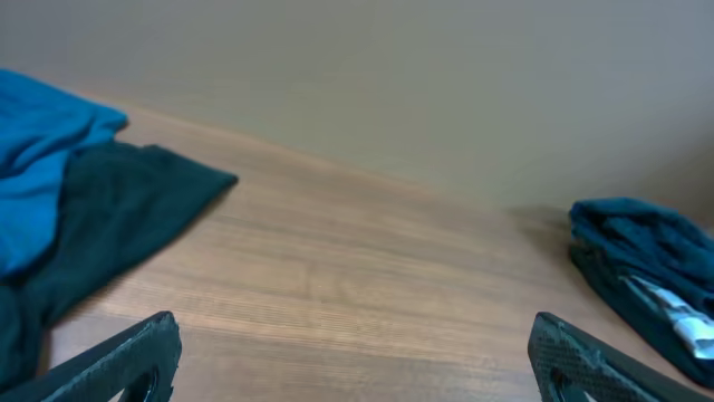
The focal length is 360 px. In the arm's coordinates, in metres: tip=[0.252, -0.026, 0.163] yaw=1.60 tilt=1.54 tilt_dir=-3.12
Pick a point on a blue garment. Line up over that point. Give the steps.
Blue garment: pixel (46, 168)
Where the gripper would land: below the picture
Error right in the picture ~ -0.242 m
Error up in the picture ~ 0.228 m
Picture right, in the arm's axes = (cos(yaw), sin(yaw)) = (cos(1.60), sin(1.60)) = (-0.029, 1.000)
Picture up, in the arm's axes = (-sin(yaw), cos(yaw)) = (-1.000, -0.029)
Move = error right * picture right + error up * picture up = -0.242 * (-0.029, 1.000) + 0.228 * (-1.000, -0.029) = (-0.221, -0.249) m
New position = tip + move = (0.252, -0.026) + (-0.221, -0.249) = (0.031, -0.275) m
Distance to move = sqrt((-0.221)**2 + (-0.249)**2) = 0.333 m
Lined up before the move (within 0.02 m)? 0.333 >= 0.02, so no
